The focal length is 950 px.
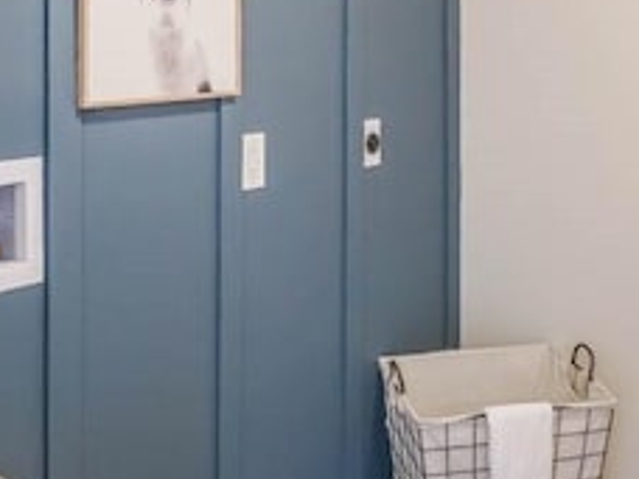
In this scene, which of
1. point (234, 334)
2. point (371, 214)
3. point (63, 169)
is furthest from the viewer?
point (371, 214)

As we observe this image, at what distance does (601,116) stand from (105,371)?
1.47m

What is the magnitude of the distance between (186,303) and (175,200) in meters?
0.22

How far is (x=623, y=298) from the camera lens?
257cm

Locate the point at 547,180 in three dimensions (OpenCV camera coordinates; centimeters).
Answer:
(65, -17, 265)

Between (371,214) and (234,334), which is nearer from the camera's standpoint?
(234,334)

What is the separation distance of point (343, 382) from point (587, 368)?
0.69 m

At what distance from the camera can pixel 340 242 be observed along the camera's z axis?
2.42 meters

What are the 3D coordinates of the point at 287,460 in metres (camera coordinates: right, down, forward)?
(-0.07, 0.53, 2.34)

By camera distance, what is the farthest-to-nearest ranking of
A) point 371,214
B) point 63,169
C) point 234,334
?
1. point 371,214
2. point 234,334
3. point 63,169

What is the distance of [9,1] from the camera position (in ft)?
5.42

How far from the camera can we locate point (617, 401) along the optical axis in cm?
259

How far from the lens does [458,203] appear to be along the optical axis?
111 inches

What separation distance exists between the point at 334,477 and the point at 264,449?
0.30 m

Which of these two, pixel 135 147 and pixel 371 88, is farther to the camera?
pixel 371 88

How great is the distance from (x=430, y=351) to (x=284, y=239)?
73cm

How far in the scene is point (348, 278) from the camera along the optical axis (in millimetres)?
2450

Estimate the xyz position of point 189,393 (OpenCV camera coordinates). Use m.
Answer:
(-0.27, 0.32, 2.06)

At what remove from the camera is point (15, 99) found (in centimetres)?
168

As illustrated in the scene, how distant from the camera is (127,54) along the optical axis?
6.01 feet

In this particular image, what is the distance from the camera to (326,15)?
2300 millimetres

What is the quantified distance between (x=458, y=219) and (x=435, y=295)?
0.79 feet
